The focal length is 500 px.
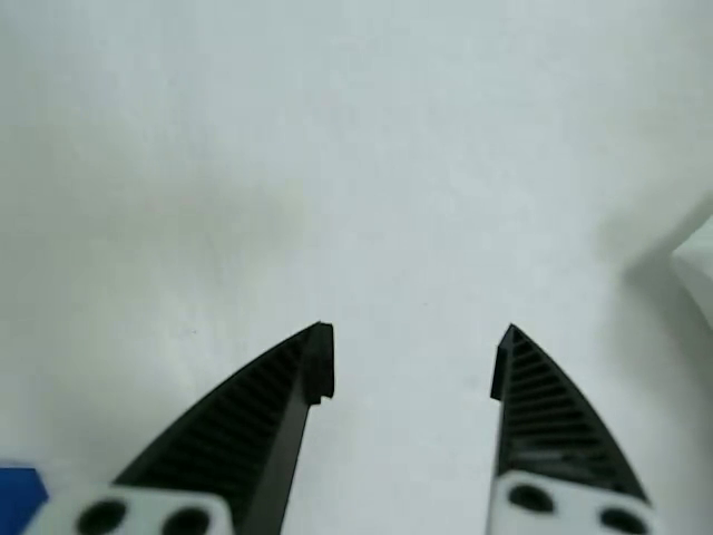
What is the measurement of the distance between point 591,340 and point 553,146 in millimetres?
81

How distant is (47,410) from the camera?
9.25 inches

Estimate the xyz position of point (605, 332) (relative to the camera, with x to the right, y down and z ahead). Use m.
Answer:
(0.103, 0.027, 0.209)

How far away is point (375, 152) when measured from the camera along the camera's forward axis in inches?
8.13

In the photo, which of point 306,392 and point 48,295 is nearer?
point 306,392

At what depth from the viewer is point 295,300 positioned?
0.22 meters

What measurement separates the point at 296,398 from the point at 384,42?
0.15 metres

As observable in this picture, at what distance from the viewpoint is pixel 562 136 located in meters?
0.20

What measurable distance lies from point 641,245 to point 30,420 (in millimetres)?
281

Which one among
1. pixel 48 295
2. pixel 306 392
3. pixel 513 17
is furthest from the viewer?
pixel 48 295

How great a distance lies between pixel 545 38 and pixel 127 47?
0.552ft

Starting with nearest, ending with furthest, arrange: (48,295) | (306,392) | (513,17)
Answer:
(306,392) < (513,17) < (48,295)

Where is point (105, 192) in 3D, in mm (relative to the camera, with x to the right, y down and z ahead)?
(-108, -33, 218)

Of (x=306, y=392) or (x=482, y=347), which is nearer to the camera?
(x=306, y=392)

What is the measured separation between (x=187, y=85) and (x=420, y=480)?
19.7 cm

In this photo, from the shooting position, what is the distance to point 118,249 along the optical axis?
0.725ft

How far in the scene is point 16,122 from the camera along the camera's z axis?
217 millimetres

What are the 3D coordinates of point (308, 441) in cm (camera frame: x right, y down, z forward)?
(-2.2, 7.8, 22.6)

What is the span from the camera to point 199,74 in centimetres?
20.8

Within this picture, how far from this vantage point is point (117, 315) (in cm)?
22.5

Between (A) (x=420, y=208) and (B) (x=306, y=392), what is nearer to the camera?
(B) (x=306, y=392)

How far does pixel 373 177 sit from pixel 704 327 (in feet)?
0.49

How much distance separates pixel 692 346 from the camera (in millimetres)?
207
